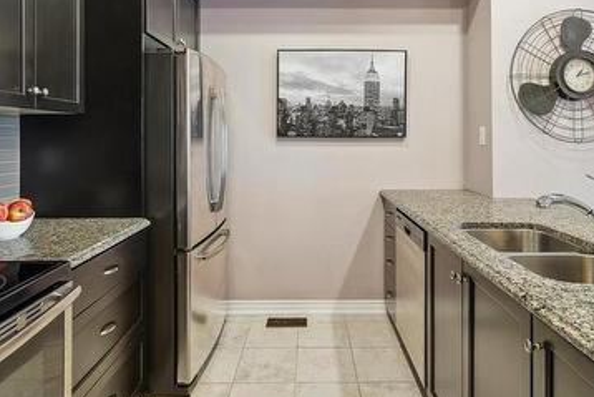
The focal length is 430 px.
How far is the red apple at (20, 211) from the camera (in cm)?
168.8
